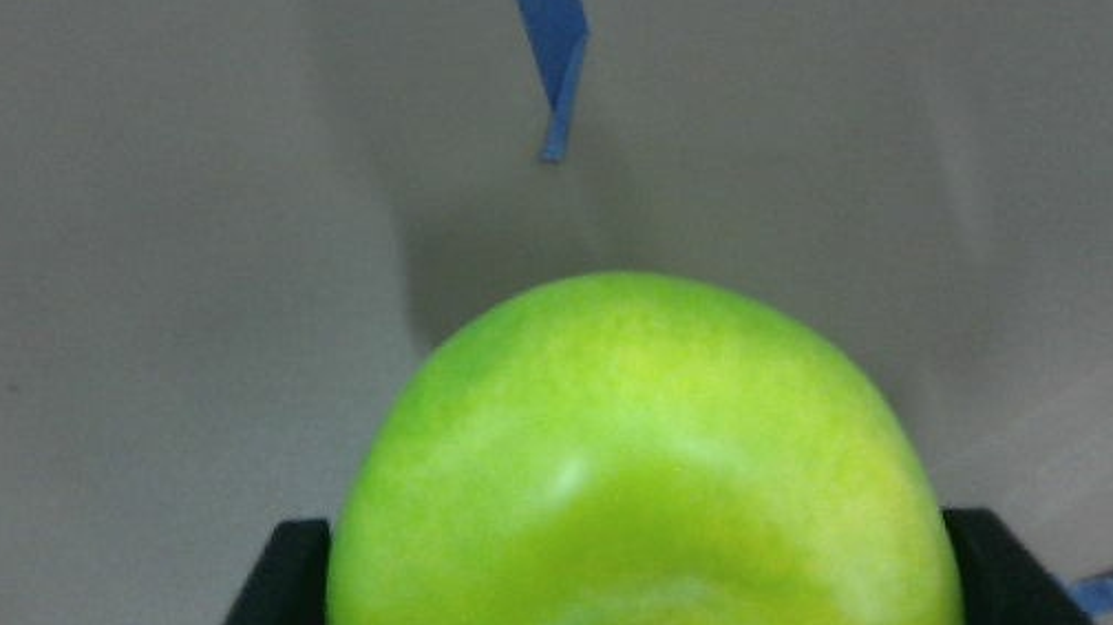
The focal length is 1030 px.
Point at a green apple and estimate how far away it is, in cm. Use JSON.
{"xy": [632, 491], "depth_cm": 12.6}
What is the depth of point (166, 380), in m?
0.183
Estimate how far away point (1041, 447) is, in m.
0.171
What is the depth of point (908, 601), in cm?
12.6
